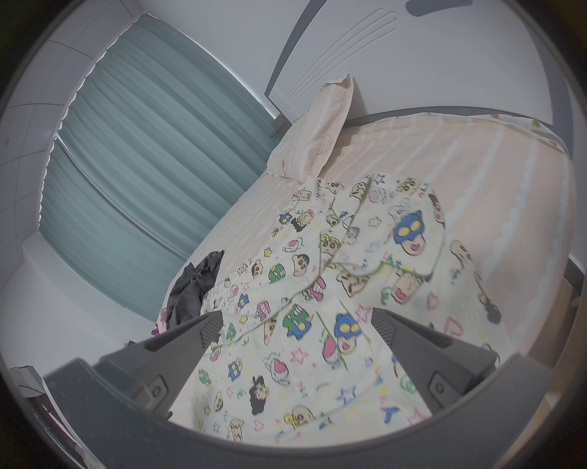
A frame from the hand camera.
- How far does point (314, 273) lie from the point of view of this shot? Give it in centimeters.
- approximately 26.0 centimeters
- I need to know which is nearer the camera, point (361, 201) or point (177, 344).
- point (177, 344)
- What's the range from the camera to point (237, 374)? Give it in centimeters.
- approximately 22.2 centimeters
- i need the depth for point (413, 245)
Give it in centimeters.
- approximately 15.7 centimeters
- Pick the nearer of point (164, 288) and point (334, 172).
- point (334, 172)
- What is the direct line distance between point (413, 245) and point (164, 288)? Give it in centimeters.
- approximately 242.3 centimeters
